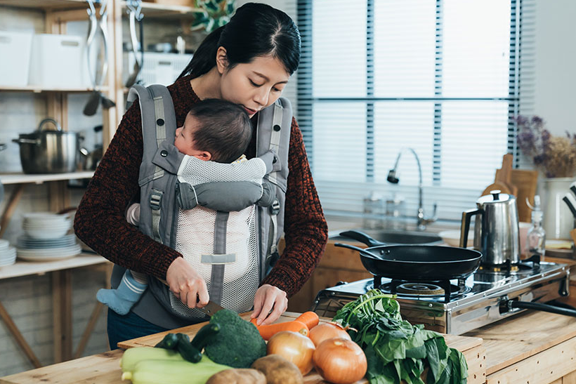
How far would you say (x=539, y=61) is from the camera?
3.51 meters

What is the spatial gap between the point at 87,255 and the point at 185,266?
7.48 ft

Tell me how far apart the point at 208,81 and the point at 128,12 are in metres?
2.22

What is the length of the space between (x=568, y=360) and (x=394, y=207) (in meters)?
1.87

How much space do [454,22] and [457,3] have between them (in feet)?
0.30

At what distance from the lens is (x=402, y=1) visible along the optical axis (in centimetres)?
403

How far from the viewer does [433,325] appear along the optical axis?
6.30ft

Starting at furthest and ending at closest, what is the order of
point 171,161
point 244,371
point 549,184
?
1. point 549,184
2. point 171,161
3. point 244,371

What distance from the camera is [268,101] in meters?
1.89

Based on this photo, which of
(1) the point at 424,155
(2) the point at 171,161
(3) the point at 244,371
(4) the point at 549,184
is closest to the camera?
(3) the point at 244,371

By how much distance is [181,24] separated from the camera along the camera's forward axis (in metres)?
4.64

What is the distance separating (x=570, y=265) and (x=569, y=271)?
13 centimetres

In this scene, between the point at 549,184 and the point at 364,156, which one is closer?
the point at 549,184

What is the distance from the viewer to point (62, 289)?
414 cm

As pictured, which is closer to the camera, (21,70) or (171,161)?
(171,161)

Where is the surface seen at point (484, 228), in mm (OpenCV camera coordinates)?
(631, 117, 2491)

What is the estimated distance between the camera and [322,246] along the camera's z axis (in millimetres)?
2037

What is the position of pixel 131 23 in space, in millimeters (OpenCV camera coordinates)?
(-779, -837, 3847)

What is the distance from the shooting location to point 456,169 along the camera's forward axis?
3.91 metres

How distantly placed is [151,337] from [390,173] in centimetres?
220

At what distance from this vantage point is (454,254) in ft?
6.95

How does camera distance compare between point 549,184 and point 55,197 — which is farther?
point 55,197

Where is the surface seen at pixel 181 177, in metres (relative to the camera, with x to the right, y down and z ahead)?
(-0.25, -0.03, 1.83)
